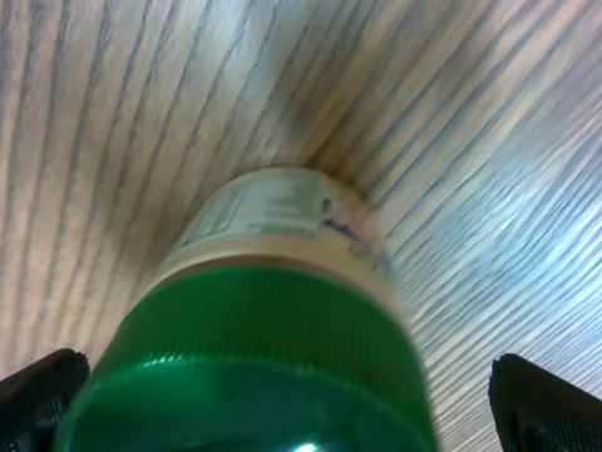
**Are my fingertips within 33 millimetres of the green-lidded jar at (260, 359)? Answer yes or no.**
no

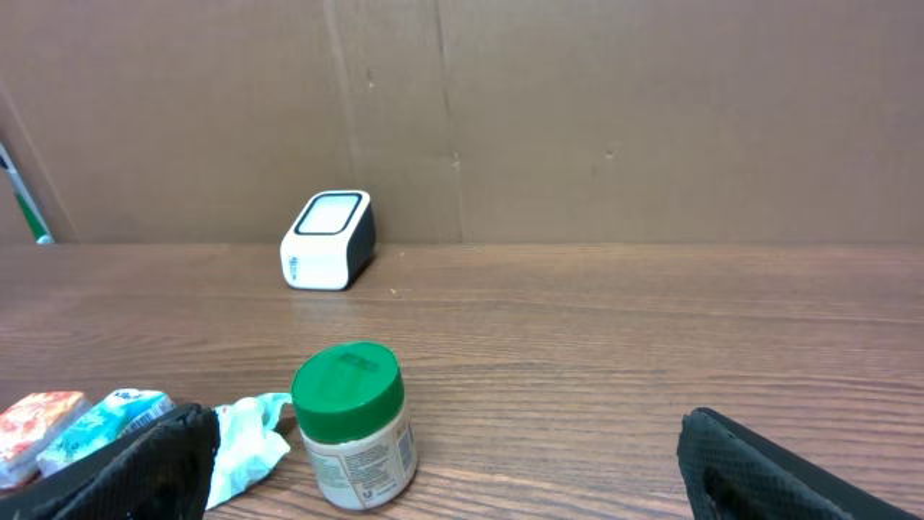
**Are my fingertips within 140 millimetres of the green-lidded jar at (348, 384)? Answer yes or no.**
no

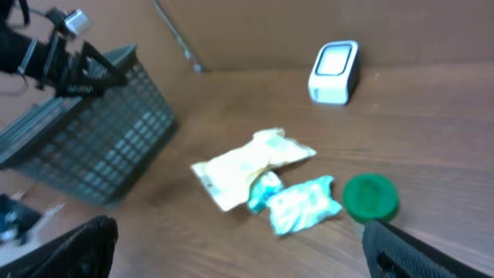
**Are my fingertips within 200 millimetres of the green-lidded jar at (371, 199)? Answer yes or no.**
no

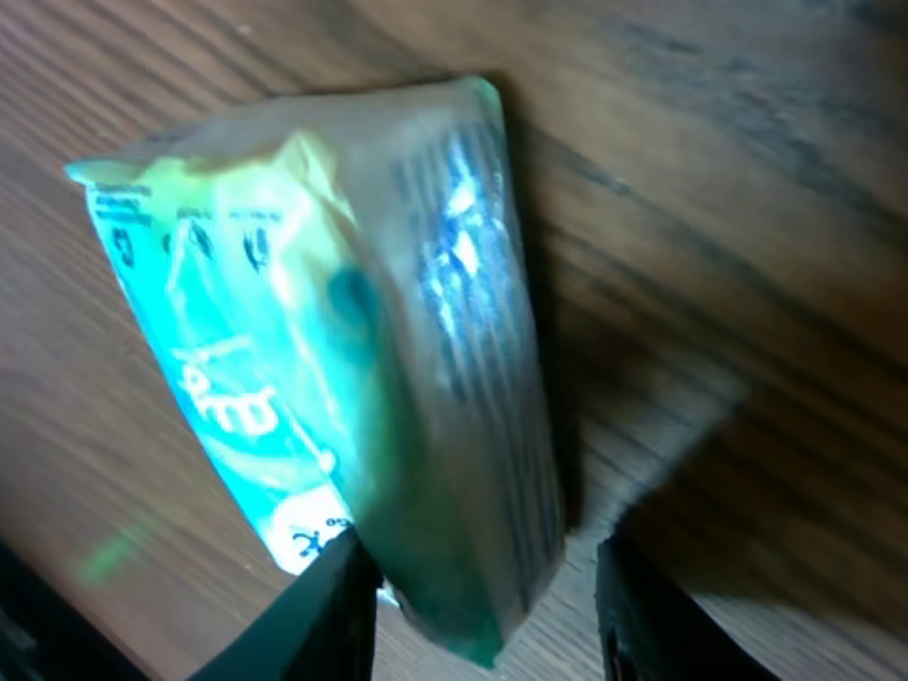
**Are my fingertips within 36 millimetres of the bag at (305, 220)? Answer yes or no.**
no

